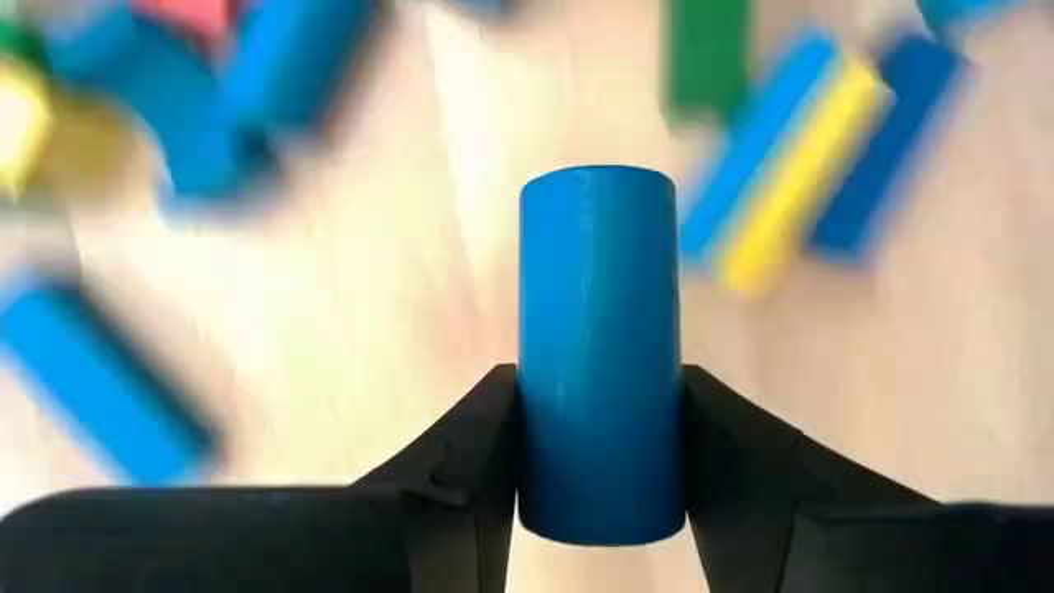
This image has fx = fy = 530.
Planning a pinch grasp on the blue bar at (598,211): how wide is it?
1.1 inches

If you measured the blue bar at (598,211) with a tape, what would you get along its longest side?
2.4 inches

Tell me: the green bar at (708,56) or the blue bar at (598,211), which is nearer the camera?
the blue bar

